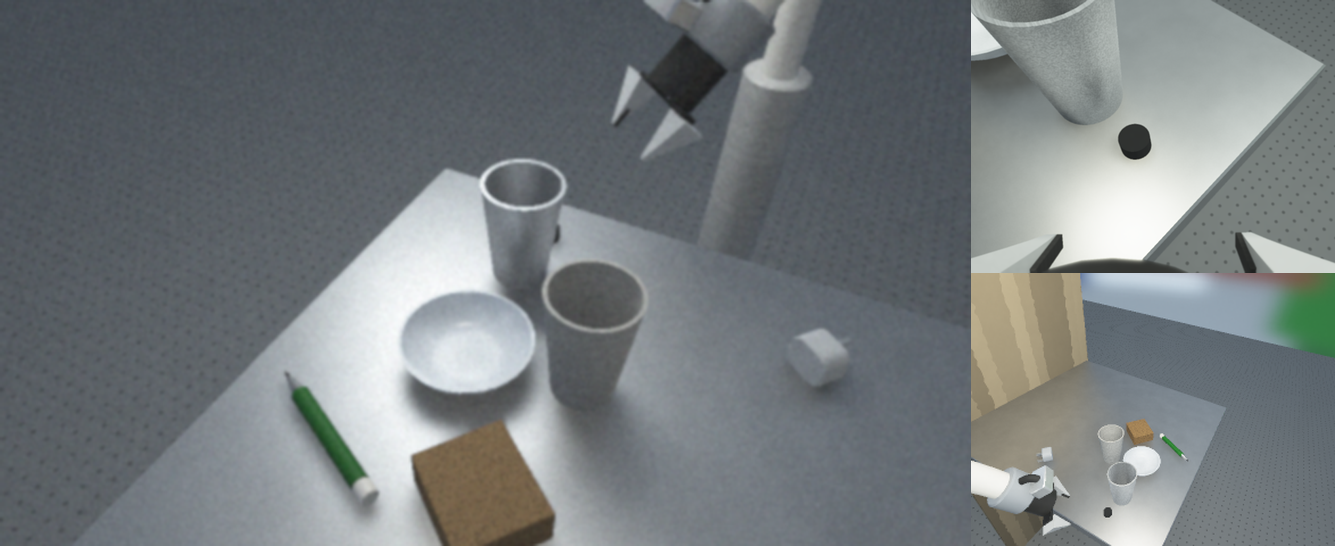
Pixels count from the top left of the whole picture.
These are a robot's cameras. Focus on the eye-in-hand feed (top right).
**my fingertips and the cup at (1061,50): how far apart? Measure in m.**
It's 0.108 m.

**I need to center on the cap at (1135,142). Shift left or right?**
Hmm, left.

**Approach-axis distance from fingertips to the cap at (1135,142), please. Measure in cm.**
11.0 cm ahead.

